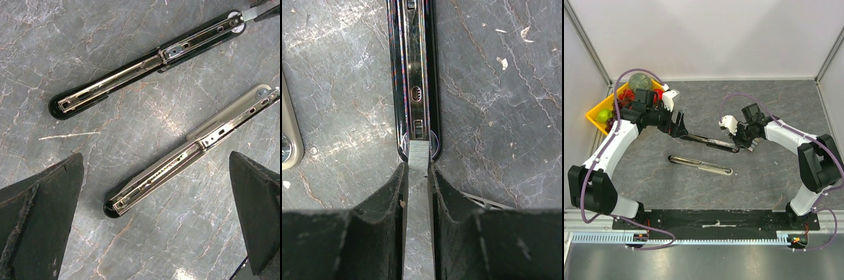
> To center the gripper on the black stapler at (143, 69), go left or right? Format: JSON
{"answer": "left"}
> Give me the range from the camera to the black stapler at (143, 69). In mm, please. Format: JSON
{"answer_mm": 298}
